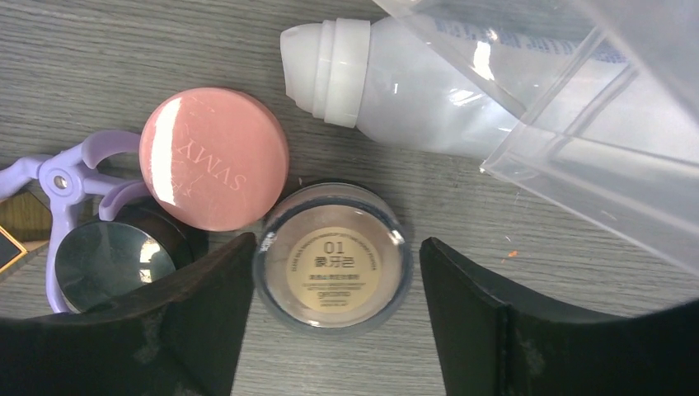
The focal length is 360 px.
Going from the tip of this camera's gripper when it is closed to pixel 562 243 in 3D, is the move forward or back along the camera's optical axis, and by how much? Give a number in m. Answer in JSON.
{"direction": "forward", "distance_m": 0.019}

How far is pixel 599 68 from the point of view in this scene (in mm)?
106

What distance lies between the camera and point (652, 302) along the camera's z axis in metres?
0.181

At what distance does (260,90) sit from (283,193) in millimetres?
43

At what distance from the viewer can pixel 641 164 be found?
0.118m

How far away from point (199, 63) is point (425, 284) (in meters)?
0.124

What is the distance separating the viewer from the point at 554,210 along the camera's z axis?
0.163 meters

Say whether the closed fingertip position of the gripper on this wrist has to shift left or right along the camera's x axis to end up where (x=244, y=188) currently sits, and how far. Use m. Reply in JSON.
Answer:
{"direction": "left", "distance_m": 0.036}

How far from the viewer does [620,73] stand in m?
0.107

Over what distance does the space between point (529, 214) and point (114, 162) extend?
183 mm

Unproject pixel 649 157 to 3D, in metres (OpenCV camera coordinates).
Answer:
(0.099, -0.015, 0.115)

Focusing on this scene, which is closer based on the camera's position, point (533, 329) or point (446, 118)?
point (533, 329)

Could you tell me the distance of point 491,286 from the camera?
9.0cm

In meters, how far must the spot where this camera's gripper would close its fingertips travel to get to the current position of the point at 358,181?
0.029

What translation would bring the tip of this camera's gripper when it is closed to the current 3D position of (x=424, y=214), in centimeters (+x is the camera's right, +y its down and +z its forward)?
(3.9, -1.2, 1.2)

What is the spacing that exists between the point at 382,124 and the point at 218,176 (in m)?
0.065

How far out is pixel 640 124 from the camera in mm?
110

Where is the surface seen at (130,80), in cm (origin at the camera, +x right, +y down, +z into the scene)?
(-8.5, -4.8, 13.9)

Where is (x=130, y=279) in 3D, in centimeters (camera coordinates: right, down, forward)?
(-7.8, 2.8, 12.9)

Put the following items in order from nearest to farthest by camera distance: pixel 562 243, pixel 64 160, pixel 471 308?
pixel 471 308
pixel 64 160
pixel 562 243

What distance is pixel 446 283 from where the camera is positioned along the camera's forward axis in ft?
0.368

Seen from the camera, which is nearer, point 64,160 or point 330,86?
point 330,86

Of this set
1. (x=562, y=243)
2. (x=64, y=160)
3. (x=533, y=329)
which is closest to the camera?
(x=533, y=329)

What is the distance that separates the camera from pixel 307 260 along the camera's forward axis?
13.2 cm

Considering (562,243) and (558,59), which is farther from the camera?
(562,243)

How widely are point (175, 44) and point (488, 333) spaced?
14.4cm

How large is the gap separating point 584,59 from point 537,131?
2.4 cm
